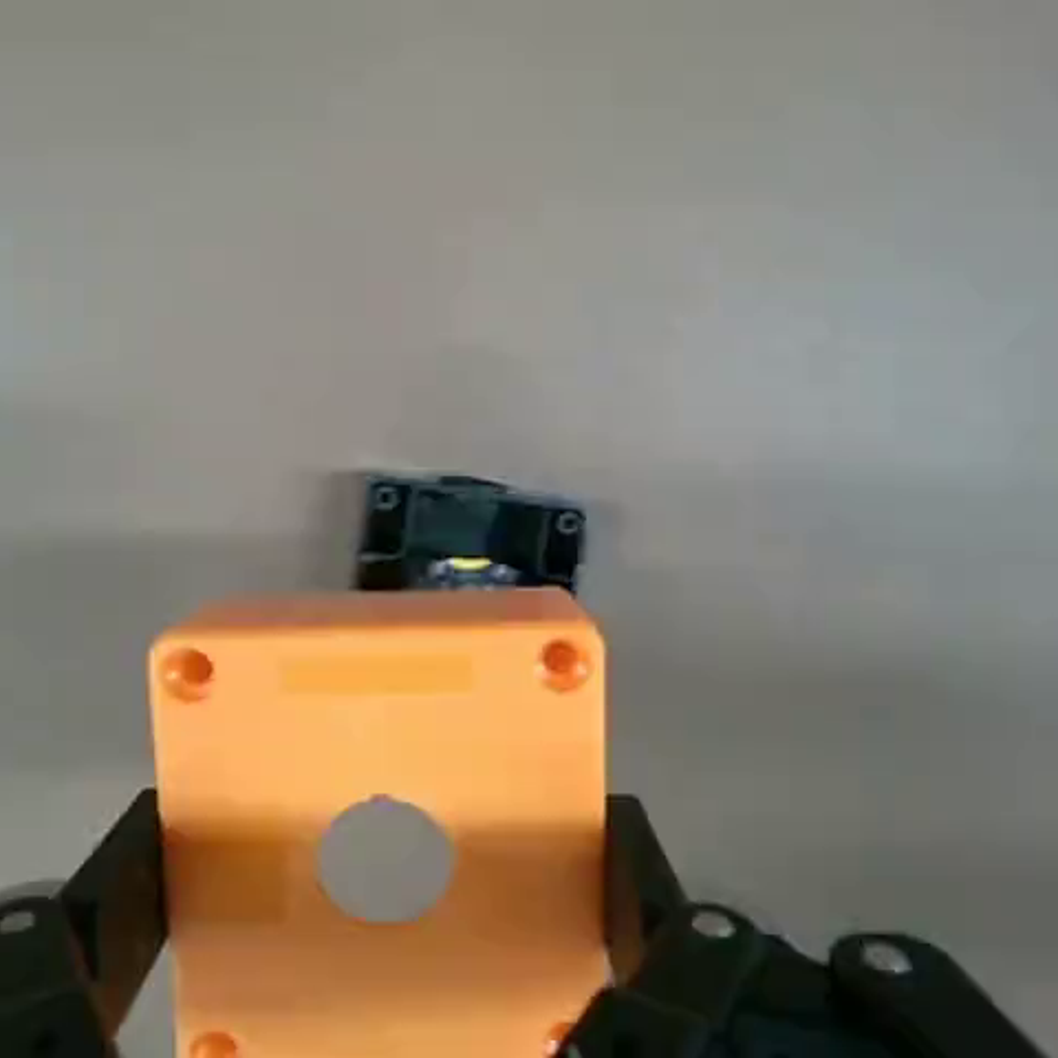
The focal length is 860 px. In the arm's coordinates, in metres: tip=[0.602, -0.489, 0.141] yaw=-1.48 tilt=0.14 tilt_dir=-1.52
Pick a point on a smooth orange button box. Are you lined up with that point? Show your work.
Smooth orange button box: at (395, 730)
Going straight down, the gripper lands at: (395, 818)
Offset right in the image ~ -0.001 m
Offset up in the image ~ 0.024 m
Image right, in the arm's axes = (cos(yaw), sin(yaw)) = (cos(-1.48), sin(-1.48)) = (0.091, -0.996)
Image up, in the arm's axes = (-sin(yaw), cos(yaw)) = (0.996, 0.091)
Move = offset right * image right + offset up * image up = -0.001 * (0.091, -0.996) + 0.024 * (0.996, 0.091) = (0.024, 0.003) m
Target = tip + move = (0.602, -0.489) + (0.024, 0.003) = (0.626, -0.486) m
Length of the move = sqrt(0.024**2 + 0.003**2) = 0.024 m
Lined up (within 0.02 m)? 0.024 >= 0.02, so no
